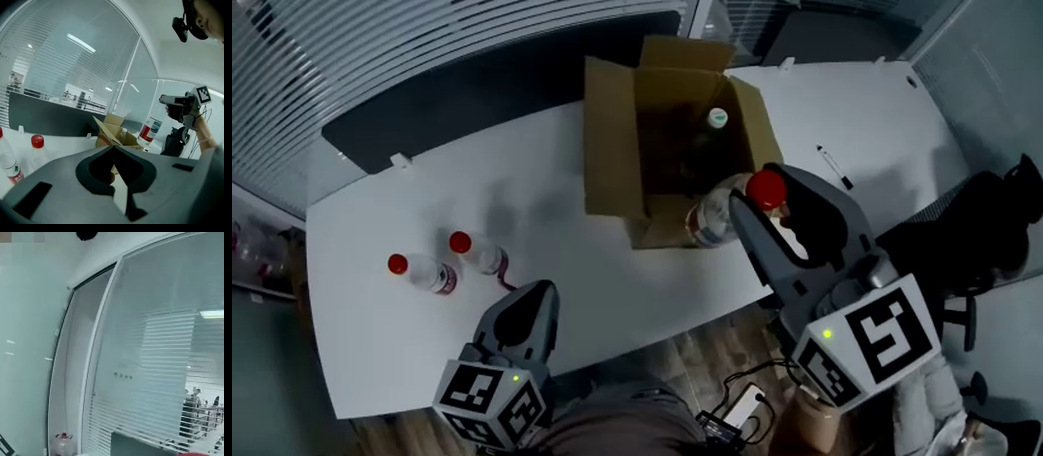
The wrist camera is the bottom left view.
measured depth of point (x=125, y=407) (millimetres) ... 823
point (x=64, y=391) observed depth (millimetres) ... 2193
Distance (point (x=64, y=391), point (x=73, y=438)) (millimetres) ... 662
